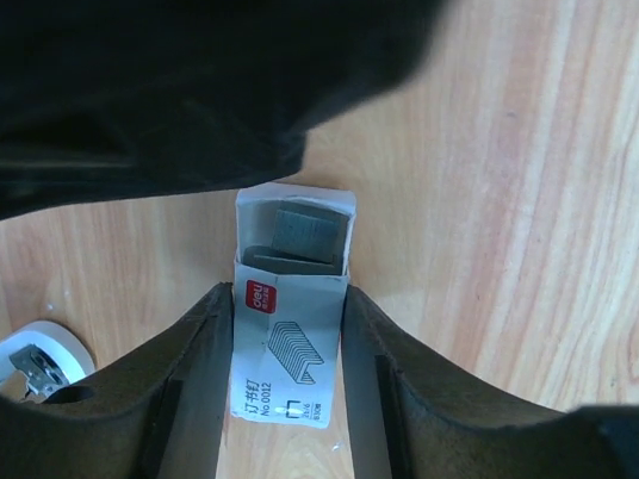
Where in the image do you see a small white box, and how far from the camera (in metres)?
(289, 347), 0.137 metres

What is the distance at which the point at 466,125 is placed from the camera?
130 mm

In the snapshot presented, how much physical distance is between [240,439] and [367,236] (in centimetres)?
9.0

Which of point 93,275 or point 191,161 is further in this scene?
point 93,275

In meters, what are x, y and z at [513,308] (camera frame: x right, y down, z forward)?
(0.055, 0.019, 0.150)

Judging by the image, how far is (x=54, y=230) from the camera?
0.495 ft

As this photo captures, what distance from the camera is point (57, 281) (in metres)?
0.159

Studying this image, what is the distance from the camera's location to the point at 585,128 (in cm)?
12.8

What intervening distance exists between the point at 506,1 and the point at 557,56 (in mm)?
18

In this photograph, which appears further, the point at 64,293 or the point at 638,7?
the point at 64,293

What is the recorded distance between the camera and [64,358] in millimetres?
160

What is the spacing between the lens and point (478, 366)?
6.29 inches

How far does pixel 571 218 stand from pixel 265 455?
0.127 m

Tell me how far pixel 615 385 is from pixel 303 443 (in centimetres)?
10.0

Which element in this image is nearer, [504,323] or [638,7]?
[638,7]

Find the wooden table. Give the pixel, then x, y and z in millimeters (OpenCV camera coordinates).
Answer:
(610, 180), at (73, -15, 133)

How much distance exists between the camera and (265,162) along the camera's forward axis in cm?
8.1

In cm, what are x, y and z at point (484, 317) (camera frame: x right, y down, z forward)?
(4.7, 2.3, 15.2)

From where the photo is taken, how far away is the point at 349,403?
125 mm
